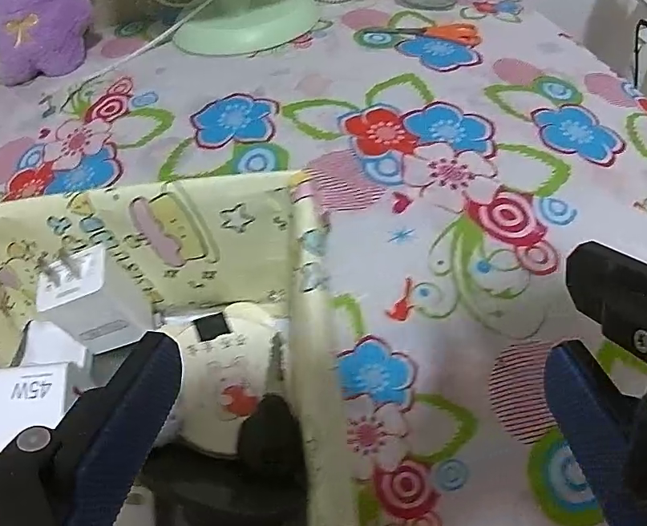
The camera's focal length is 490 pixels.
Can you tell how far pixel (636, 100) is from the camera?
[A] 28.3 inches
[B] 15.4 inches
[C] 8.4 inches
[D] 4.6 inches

[B] 15.4 inches

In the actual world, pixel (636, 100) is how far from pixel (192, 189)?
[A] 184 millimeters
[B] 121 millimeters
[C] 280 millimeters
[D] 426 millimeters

[D] 426 millimeters

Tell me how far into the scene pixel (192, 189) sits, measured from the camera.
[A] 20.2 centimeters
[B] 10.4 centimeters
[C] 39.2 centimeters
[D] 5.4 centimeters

[A] 20.2 centimeters

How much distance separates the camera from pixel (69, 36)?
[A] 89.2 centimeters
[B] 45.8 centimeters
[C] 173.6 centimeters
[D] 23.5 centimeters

[B] 45.8 centimeters

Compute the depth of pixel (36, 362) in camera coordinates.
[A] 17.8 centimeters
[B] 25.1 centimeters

[B] 25.1 centimeters

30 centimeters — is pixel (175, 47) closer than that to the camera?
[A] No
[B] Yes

[A] No

